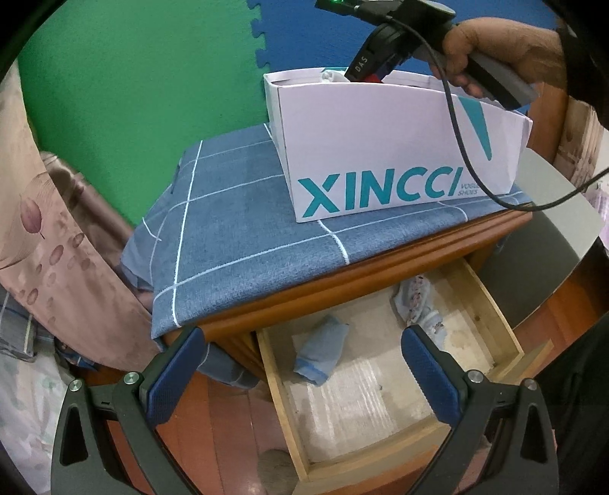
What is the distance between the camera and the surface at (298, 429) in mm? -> 269 mm
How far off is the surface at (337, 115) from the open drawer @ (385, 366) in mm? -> 334 mm
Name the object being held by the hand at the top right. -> A handheld gripper device with a cable
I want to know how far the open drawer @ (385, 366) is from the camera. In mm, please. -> 318 mm
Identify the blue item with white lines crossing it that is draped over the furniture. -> A tablecloth
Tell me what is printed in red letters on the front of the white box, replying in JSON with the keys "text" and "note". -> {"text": "XINCCI", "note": "The large letters on the box are teal, not red."}
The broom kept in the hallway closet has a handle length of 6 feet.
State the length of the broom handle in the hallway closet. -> The broom handle is 6 feet long.
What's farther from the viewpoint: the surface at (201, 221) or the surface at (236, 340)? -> the surface at (236, 340)
